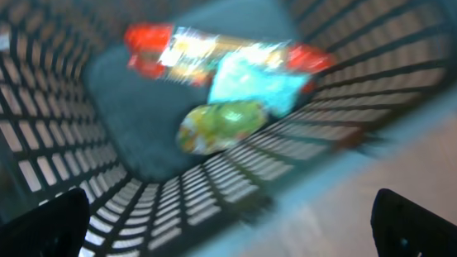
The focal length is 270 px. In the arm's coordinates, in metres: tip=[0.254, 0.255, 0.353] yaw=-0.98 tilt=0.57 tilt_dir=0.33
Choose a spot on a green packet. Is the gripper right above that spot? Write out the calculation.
Green packet: at (221, 121)
Going straight down, the gripper lands at: (190, 149)
Gap right in the image ≈ 0.045 m
Gap up in the image ≈ 0.045 m
Image right, in the arm's axes = (cos(yaw), sin(yaw)) = (cos(-0.98), sin(-0.98)) = (0.557, -0.830)
Image up, in the arm's axes = (-sin(yaw), cos(yaw)) = (0.830, 0.557)
Move = gap right · image right + gap up · image up = 0.045 · (0.557, -0.830) + 0.045 · (0.830, 0.557) = (0.062, -0.012) m
New position = tip + move = (0.254, 0.255) + (0.062, -0.012) = (0.316, 0.243) m
Length of the move = √(0.062² + (-0.012)²) = 0.063 m
Lined up (within 0.02 m)? 0.063 ≥ 0.02, so no
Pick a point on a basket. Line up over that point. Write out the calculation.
Basket: at (35, 158)
Going straight down, the gripper lands at: (190, 149)
Gap right in the image ≈ -0.141 m
Gap up in the image ≈ 0.002 m
Image right, in the arm's axes = (cos(yaw), sin(yaw)) = (cos(-0.98), sin(-0.98)) = (0.557, -0.830)
Image up, in the arm's axes = (-sin(yaw), cos(yaw)) = (0.830, 0.557)
Move = gap right · image right + gap up · image up = -0.141 · (0.557, -0.830) + 0.002 · (0.830, 0.557) = (-0.077, 0.118) m
New position = tip + move = (0.254, 0.255) + (-0.077, 0.118) = (0.177, 0.373) m
Length of the move = √((-0.077)² + 0.118²) = 0.141 m
Lined up before the move (within 0.02 m)? 0.141 ≥ 0.02, so no
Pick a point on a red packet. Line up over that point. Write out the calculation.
Red packet: at (209, 45)
Going straight down, the gripper lands at: (190, 149)
Gap right in the image ≈ 0.023 m
Gap up in the image ≈ 0.158 m
Image right, in the arm's axes = (cos(yaw), sin(yaw)) = (cos(-0.98), sin(-0.98)) = (0.557, -0.830)
Image up, in the arm's axes = (-sin(yaw), cos(yaw)) = (0.830, 0.557)
Move = gap right · image right + gap up · image up = 0.023 · (0.557, -0.830) + 0.158 · (0.830, 0.557) = (0.144, 0.069) m
New position = tip + move = (0.254, 0.255) + (0.144, 0.069) = (0.398, 0.324) m
Length of the move = √(0.144² + 0.069²) = 0.160 m
Lined up before the move (within 0.02 m)? 0.160 ≥ 0.02, so no
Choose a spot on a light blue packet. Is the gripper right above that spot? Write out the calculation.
Light blue packet: at (254, 83)
Going straight down, the gripper lands at: (190, 149)
Gap right in the image ≈ 0.096 m
Gap up in the image ≈ 0.104 m
Image right, in the arm's axes = (cos(yaw), sin(yaw)) = (cos(-0.98), sin(-0.98)) = (0.557, -0.830)
Image up, in the arm's axes = (-sin(yaw), cos(yaw)) = (0.830, 0.557)
Move = gap right · image right + gap up · image up = 0.096 · (0.557, -0.830) + 0.104 · (0.830, 0.557) = (0.140, -0.022) m
New position = tip + move = (0.254, 0.255) + (0.140, -0.022) = (0.394, 0.233) m
Length of the move = √(0.140² + (-0.022)²) = 0.142 m
Lined up (within 0.02 m)? 0.142 ≥ 0.02, so no
